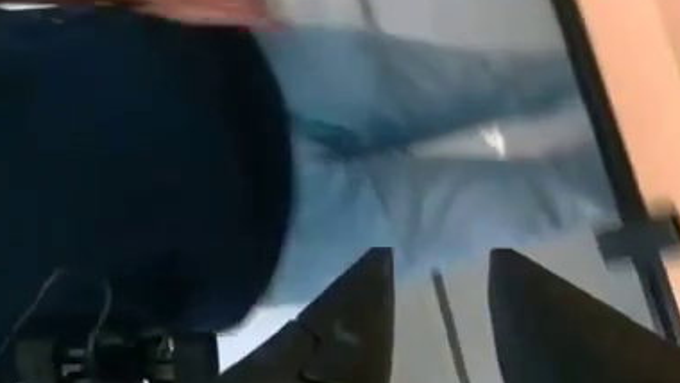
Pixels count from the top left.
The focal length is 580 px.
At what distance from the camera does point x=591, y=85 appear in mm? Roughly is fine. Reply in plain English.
The range from the camera to point x=591, y=85 is 311 millimeters.

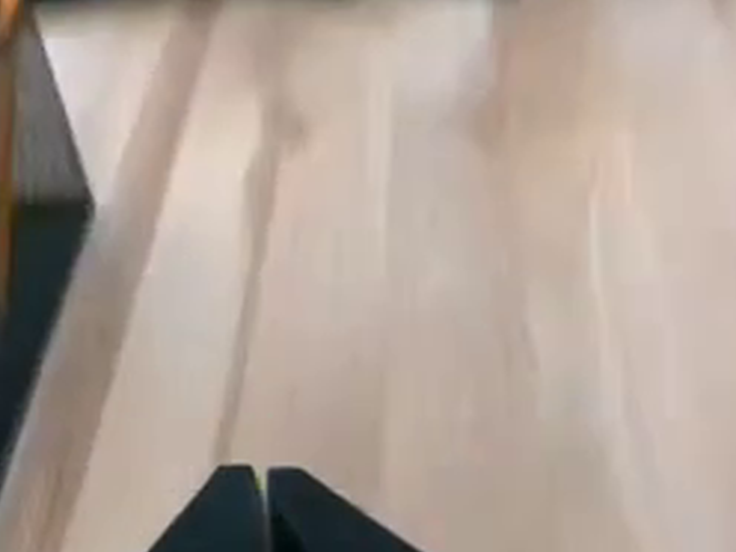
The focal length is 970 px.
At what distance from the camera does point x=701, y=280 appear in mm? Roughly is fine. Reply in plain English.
The range from the camera to point x=701, y=280 is 346 millimeters.

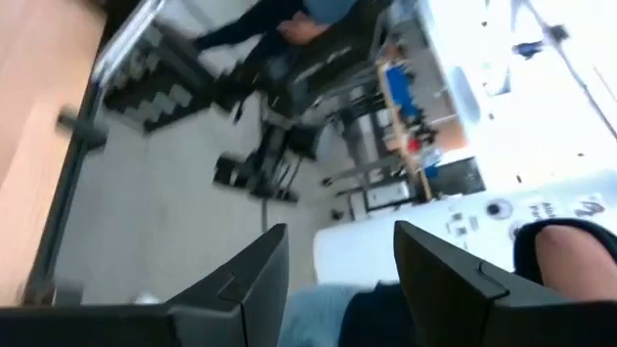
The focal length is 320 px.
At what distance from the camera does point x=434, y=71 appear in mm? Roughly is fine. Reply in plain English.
The range from the camera to point x=434, y=71 is 4747 millimeters.

